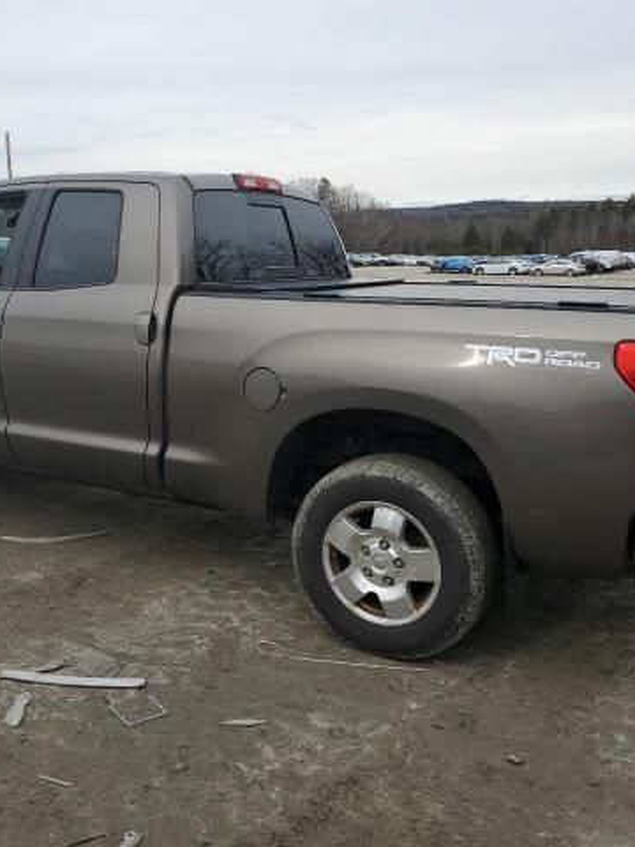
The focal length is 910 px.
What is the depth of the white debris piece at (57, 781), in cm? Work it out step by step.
Edge pixels: (37, 776), (73, 786)
Real size ≈ 11.6 cm
Apparent size = √((73 - 37)² + (786 - 776)²) = 37 px
Depth = focal length · real size / apparent size = 910 · 11.6 / 37 = 285.3 cm
